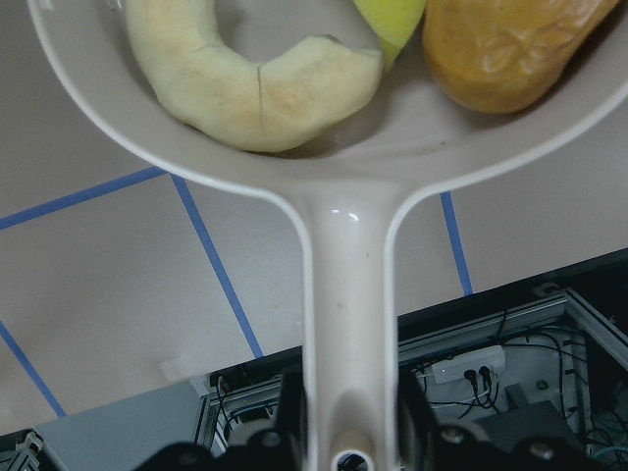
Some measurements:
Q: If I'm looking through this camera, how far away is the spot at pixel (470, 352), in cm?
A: I'd estimate 130.6cm.
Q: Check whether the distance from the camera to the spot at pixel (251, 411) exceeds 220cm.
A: No.
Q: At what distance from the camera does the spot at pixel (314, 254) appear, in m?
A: It's 0.149m away.
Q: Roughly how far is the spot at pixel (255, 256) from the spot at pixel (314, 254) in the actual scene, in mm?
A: roughly 313mm
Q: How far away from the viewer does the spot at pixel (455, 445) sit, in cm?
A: Somewhere near 10.9cm.
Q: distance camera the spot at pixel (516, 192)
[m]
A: Approximately 0.444m.
